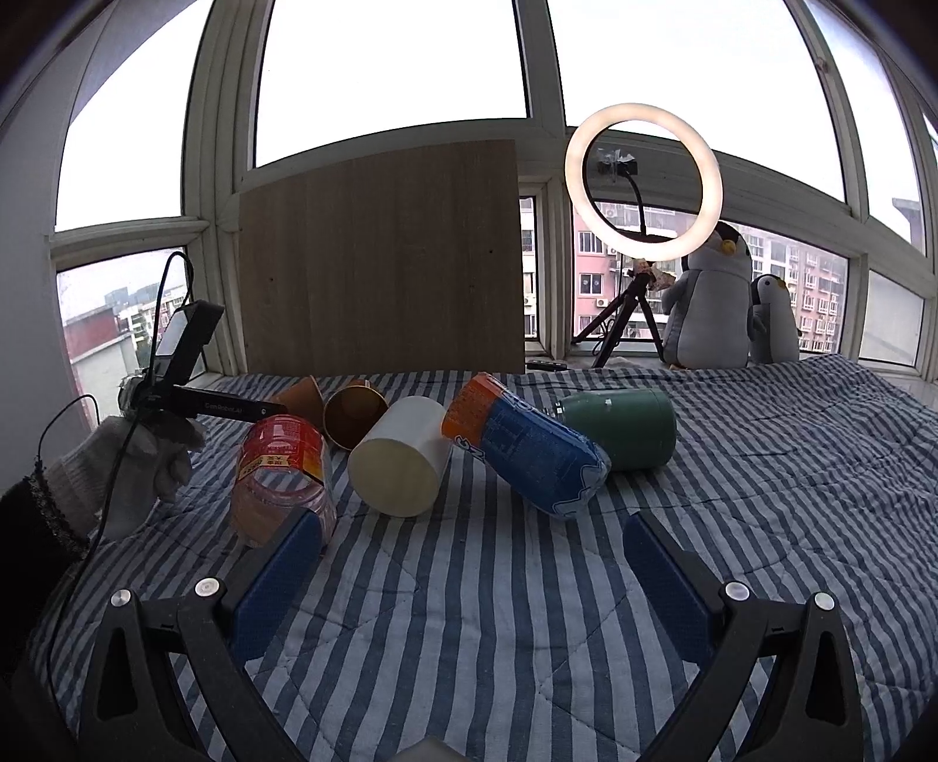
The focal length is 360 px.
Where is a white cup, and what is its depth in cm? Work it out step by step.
Pixel: (398, 464)
Edges: (360, 441), (445, 467)
Apparent size = sqrt((445 - 360)^2 + (467 - 441)^2) = 89 px
Physical size ≈ 6.7 cm
Depth = focal length * physical size / apparent size = 360 * 6.7 / 89 = 27.1 cm
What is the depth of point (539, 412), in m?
0.272
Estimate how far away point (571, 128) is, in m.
0.496
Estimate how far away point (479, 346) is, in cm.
59.3
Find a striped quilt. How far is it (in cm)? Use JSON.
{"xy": [486, 625], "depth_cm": 18.3}
